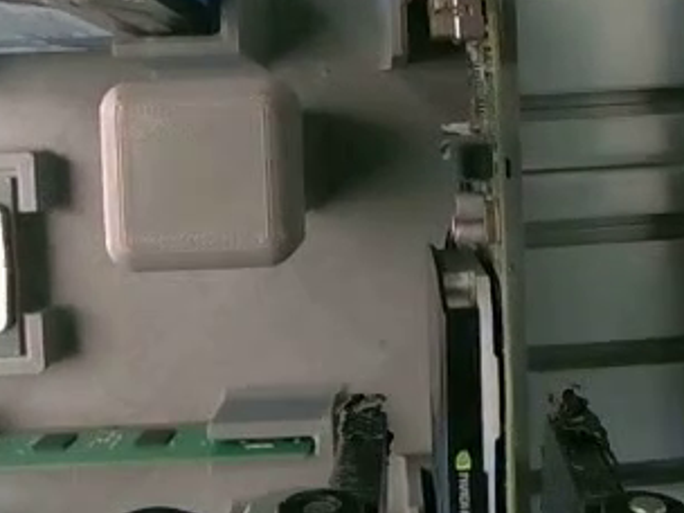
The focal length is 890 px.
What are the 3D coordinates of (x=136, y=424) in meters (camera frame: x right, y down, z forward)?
(-0.063, 0.051, 0.287)

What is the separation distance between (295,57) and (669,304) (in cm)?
14.1

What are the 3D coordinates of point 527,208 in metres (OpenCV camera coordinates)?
(0.059, -0.015, 0.276)

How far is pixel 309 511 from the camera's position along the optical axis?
0.11 meters

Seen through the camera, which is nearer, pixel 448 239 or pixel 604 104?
pixel 448 239

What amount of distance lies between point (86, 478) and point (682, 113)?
0.22 m

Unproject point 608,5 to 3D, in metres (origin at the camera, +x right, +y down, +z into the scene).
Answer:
(0.084, -0.078, 0.265)

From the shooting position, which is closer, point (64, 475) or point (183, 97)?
point (183, 97)

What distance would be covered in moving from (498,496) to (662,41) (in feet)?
0.49

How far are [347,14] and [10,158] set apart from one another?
4.27 inches

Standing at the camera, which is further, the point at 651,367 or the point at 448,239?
the point at 651,367

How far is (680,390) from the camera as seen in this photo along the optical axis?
27.8 centimetres

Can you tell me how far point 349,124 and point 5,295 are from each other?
11.2 centimetres

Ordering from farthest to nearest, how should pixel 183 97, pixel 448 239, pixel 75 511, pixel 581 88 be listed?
pixel 75 511
pixel 581 88
pixel 448 239
pixel 183 97

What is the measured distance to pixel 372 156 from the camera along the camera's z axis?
0.897ft

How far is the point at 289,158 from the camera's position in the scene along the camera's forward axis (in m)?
0.14

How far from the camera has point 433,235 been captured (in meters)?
0.28

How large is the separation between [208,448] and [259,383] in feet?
0.09

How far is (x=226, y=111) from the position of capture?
133 mm

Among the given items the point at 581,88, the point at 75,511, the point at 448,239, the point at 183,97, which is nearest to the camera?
the point at 183,97

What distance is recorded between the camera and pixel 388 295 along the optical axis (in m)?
0.28

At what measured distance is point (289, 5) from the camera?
10.56 inches

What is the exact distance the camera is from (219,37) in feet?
0.76
